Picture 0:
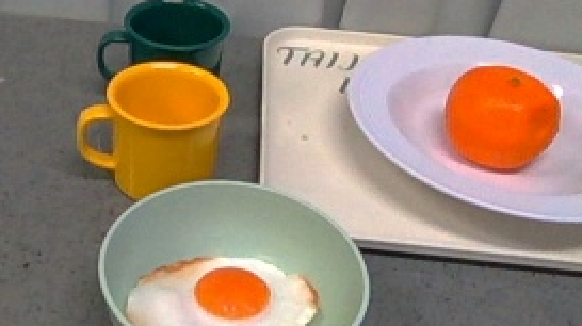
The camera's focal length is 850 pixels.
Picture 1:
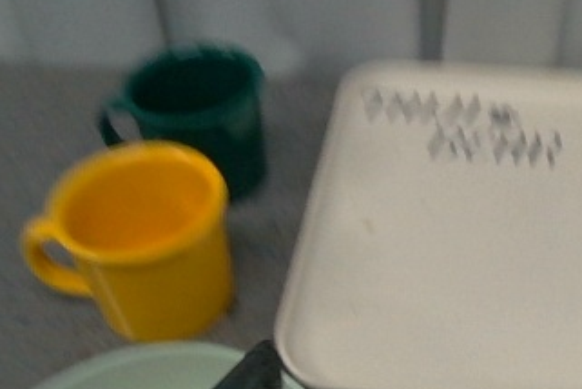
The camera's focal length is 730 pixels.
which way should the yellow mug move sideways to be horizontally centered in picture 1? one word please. Right.
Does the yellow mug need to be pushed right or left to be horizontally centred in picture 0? Right.
